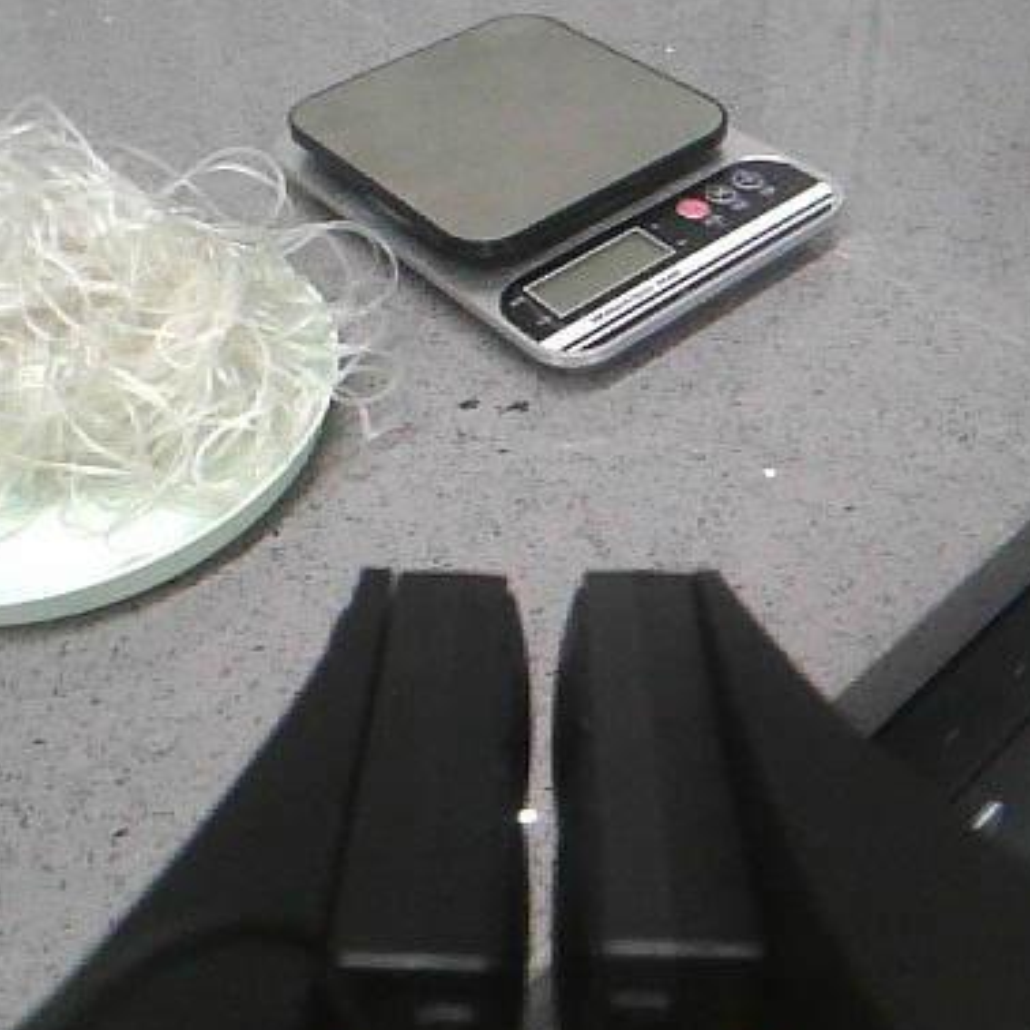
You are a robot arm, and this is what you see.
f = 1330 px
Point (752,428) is zero centimetres above the table.
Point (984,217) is zero centimetres above the table.
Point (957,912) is twenty-three centimetres above the table.
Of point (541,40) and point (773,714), point (541,40) is lower.
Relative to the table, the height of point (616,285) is two centimetres.
